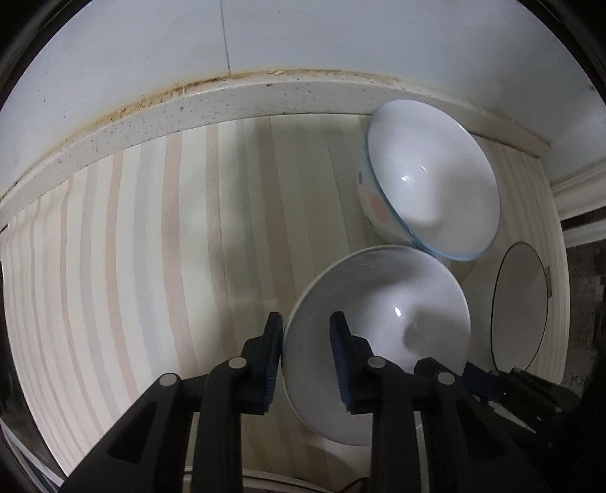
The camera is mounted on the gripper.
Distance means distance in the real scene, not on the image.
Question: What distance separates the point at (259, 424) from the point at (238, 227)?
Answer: 16.5 cm

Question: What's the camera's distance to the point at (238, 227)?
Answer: 17.7 cm

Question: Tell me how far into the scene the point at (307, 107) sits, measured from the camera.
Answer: 20.0 cm

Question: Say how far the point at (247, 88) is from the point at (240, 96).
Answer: 1.1 cm

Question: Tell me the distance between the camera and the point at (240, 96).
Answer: 17.4 cm

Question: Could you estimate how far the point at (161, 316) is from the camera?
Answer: 15.9 cm

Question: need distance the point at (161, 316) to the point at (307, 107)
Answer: 23.6 cm

